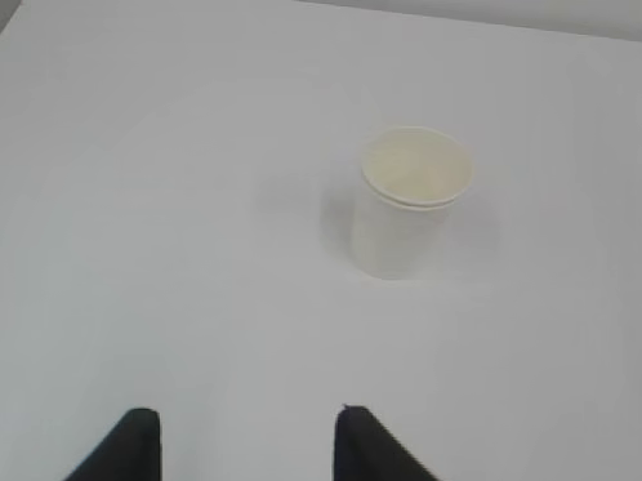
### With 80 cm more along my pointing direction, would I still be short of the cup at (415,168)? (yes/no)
no

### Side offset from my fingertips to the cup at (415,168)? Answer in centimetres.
right 12.1

